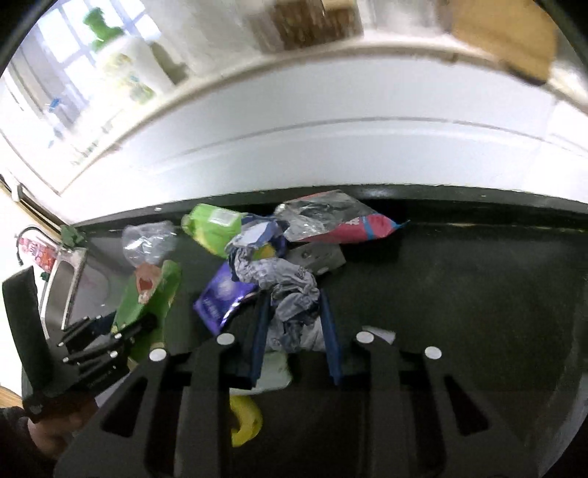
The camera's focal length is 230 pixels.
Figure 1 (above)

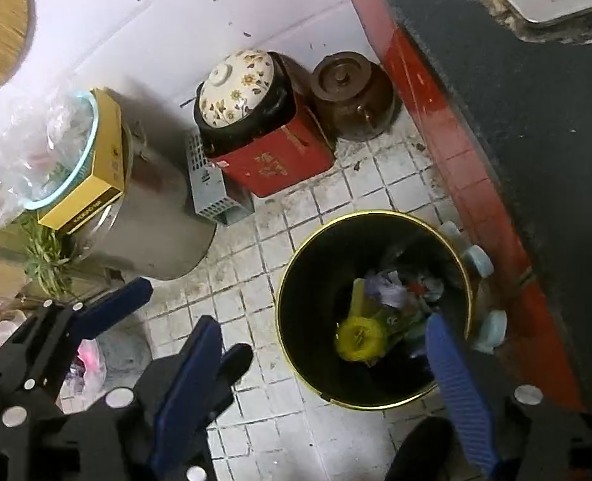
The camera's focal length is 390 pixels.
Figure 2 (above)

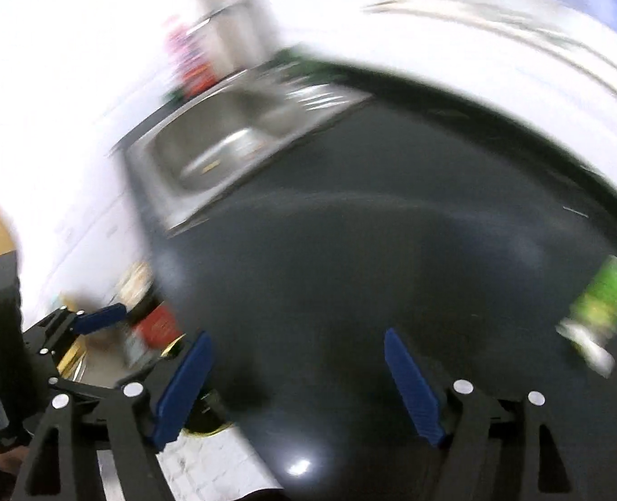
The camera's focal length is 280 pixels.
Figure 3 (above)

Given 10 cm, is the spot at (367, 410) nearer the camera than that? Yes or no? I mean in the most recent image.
no
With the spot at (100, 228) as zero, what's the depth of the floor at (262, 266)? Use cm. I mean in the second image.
It's 22.9 cm deeper.
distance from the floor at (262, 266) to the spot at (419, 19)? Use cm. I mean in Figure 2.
~91.4 cm
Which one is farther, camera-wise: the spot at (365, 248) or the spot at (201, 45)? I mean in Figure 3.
The spot at (201, 45) lies farther out.
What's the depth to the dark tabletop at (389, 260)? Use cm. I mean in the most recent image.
Around 27.2 cm.
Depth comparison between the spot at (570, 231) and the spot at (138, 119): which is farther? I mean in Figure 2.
I think the spot at (138, 119).
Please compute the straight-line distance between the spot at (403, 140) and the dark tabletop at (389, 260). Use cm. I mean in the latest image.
Roughly 20.6 cm in a straight line.
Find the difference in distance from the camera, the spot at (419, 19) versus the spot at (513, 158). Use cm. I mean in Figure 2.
Around 4.1 cm deeper.
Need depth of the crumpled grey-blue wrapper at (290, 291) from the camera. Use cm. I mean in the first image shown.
11.7 cm, roughly.
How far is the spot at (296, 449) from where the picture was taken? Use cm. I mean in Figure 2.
Looks like 90.6 cm.
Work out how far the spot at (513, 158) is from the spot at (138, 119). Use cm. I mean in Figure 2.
approx 104.2 cm
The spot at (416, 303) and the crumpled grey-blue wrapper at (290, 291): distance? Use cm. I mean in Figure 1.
approx 13.1 cm
